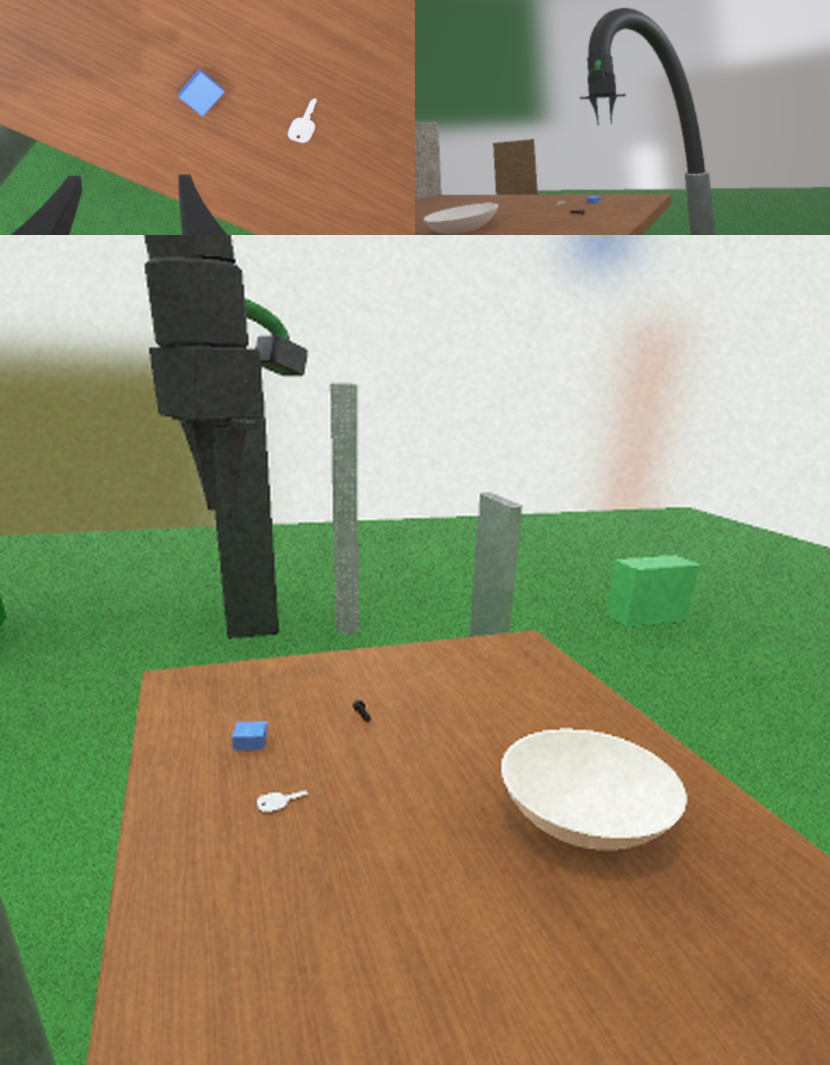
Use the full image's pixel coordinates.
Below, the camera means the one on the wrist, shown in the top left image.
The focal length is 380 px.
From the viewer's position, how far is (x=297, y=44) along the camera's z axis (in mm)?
342

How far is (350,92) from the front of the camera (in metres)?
0.36

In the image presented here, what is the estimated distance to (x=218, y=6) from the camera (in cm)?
32.3

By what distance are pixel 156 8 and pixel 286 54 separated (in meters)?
0.12

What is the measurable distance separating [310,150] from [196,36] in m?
0.15

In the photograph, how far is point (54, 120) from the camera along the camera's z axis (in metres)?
0.33

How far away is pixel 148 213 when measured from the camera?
130.3 centimetres

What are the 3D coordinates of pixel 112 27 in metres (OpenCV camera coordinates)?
(-0.081, -0.076, 0.316)

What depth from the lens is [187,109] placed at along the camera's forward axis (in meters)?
0.35

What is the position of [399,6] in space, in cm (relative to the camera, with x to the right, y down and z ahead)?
(16.2, -9.4, 34.4)

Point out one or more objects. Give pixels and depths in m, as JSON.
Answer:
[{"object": "key", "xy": [302, 125], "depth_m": 0.362}, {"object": "block", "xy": [201, 92], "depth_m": 0.327}]

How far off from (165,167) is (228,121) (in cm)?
7.4

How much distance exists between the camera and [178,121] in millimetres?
349

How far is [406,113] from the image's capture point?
1.234 feet
